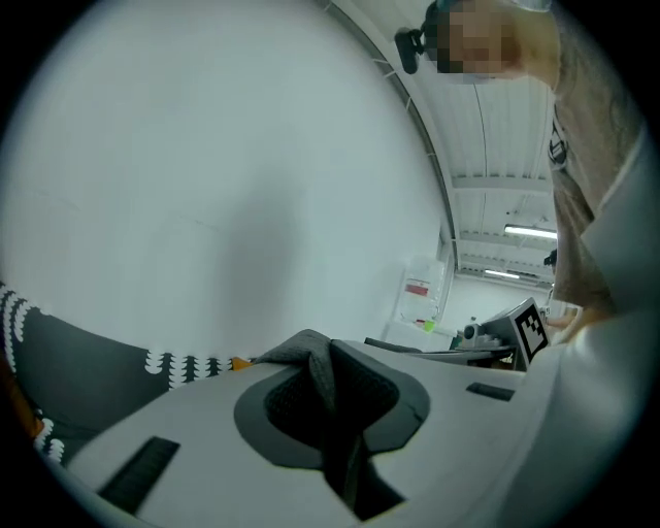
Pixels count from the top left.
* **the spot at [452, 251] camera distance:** 153 inches
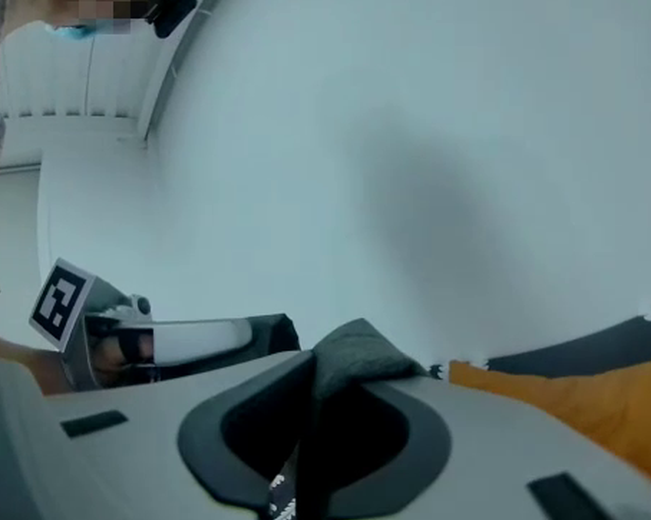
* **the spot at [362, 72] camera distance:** 18 inches
